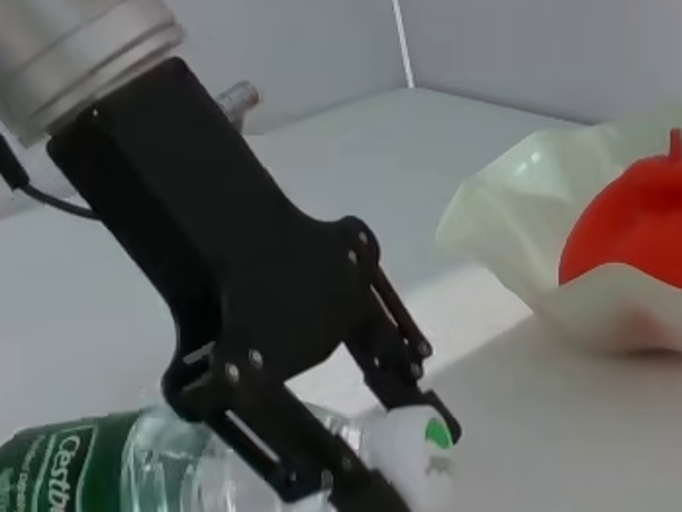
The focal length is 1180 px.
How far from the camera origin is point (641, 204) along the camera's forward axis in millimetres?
491

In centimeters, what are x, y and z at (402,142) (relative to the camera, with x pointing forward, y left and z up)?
(86.9, -4.5, 8.3)

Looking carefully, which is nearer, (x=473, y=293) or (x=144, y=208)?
(x=144, y=208)

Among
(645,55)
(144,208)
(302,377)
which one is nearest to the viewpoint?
(144,208)

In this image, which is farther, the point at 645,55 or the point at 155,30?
the point at 645,55

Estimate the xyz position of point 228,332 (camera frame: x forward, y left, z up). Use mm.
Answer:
(302, 29, -19)

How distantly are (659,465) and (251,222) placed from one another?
194 millimetres

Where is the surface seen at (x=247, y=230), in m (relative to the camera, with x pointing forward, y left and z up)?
(0.312, 0.024, 0.007)

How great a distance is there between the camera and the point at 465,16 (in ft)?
2.978

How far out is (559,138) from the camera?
61.4cm

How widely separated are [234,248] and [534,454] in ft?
0.613

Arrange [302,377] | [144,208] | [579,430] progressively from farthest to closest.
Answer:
1. [302,377]
2. [579,430]
3. [144,208]

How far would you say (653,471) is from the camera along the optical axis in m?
0.419

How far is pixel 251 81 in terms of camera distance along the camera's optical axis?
0.958 meters

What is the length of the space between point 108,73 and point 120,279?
0.425 metres

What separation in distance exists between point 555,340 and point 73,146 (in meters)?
0.282

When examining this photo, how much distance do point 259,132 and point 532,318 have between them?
0.463m

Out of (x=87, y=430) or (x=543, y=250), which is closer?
(x=87, y=430)

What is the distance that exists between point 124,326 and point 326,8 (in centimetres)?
41.0

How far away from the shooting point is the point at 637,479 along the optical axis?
1.365ft

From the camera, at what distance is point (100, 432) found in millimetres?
379

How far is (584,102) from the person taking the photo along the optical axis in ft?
2.665

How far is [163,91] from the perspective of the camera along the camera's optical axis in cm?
31.0
